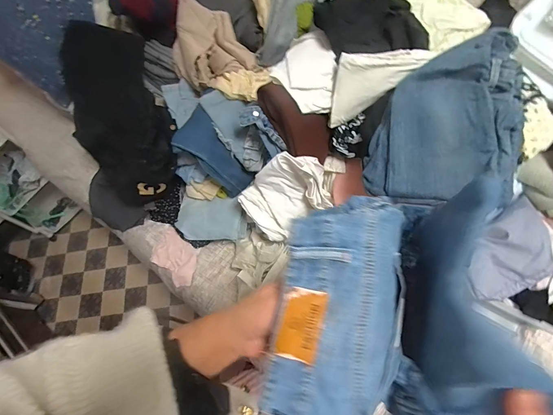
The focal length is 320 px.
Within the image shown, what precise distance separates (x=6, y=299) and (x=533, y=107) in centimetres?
177.4

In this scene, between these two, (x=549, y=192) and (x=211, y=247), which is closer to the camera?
(x=549, y=192)

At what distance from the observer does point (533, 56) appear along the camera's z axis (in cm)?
63.9

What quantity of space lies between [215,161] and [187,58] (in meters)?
0.271

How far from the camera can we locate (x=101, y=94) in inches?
34.51

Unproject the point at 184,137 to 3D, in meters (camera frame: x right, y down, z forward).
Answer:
(-0.219, -0.167, 0.758)

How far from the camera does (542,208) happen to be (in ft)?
1.967

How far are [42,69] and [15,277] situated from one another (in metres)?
0.863

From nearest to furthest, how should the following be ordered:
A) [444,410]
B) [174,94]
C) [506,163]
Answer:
1. [444,410]
2. [506,163]
3. [174,94]

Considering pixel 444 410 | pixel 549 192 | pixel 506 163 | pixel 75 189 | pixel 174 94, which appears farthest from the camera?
pixel 75 189

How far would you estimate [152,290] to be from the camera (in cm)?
135.9

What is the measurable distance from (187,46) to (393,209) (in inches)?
27.43

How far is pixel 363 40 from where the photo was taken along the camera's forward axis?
63.4 cm

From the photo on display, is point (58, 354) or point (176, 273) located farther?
point (176, 273)

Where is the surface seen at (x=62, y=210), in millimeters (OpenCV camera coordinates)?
(-984, 16, 1457)

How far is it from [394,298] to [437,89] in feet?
1.261

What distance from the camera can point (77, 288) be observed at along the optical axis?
4.514ft

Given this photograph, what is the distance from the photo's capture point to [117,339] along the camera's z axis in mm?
313

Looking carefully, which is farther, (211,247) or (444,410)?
(211,247)

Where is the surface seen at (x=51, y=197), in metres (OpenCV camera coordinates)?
(-0.979, -0.042, 1.381)

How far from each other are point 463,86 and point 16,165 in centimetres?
151.4

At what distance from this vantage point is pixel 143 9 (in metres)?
0.803

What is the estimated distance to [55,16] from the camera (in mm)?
885
